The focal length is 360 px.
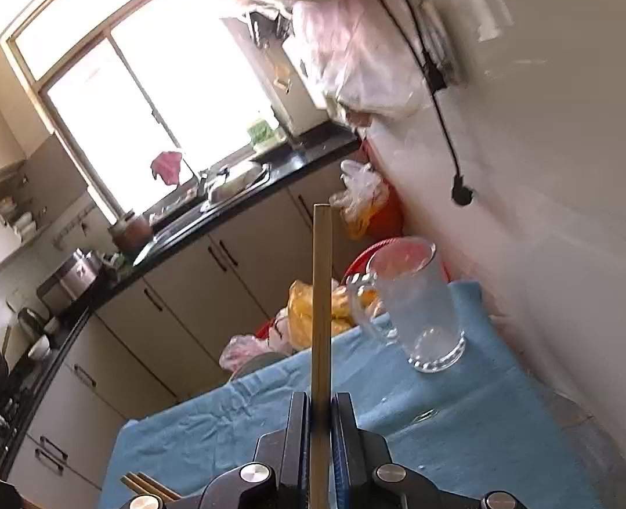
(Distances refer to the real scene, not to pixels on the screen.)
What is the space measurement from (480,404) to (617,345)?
18.2 cm

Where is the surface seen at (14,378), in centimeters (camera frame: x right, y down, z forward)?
(-128.9, 46.4, 105.3)

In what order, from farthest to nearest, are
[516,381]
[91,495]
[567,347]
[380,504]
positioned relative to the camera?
[91,495] → [567,347] → [516,381] → [380,504]

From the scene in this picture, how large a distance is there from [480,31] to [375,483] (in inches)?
15.77

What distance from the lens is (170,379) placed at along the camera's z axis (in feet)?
5.542

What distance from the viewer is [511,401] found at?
1.037 feet

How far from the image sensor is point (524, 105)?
11.75 inches

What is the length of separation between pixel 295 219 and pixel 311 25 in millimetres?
966

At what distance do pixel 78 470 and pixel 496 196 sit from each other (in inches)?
58.03

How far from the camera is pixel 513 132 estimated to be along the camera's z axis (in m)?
0.347

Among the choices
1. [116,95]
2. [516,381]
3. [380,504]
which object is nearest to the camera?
[380,504]

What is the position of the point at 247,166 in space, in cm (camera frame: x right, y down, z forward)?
(-29.2, -40.3, 155.9)

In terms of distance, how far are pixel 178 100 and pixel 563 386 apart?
2.003m

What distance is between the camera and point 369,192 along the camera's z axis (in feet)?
3.760

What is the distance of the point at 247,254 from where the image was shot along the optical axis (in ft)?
4.769

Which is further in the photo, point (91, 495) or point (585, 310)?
point (91, 495)

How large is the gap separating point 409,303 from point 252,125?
163.5 centimetres

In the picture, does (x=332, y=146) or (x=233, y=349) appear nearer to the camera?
(x=233, y=349)

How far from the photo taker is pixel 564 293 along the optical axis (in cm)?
37.8

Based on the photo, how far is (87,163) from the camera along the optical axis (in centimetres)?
175.3

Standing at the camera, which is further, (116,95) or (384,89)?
(116,95)

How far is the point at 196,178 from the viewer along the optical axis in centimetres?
182.3

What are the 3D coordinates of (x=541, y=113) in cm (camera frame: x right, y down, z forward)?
(22.0, -14.8, 27.9)
